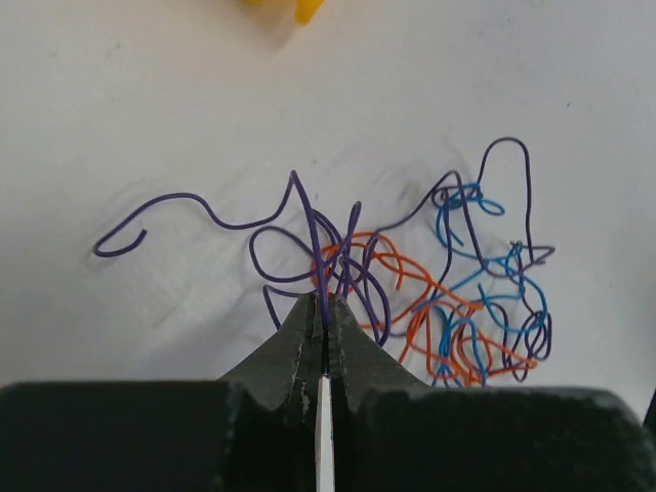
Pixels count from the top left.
In terms of distance from the camera, by what margin does pixel [376, 93] exceed pixel [359, 360]?
Options: 0.14 m | 0.07 m
0.14 m
Between pixel [169, 357] and pixel [240, 85], what's closest to the camera?
Options: pixel [169, 357] | pixel [240, 85]
pixel [169, 357]
distance from camera to pixel [235, 228]?
Options: 0.18 m | 0.27 m | 0.58 m | 0.39 m
0.18 m
Find the depth of pixel [361, 273].
Options: 0.30 m | 0.21 m | 0.43 m
0.21 m
In this image, is pixel [576, 25] over 0.26 m away from the camera?
Options: Yes | No
Yes
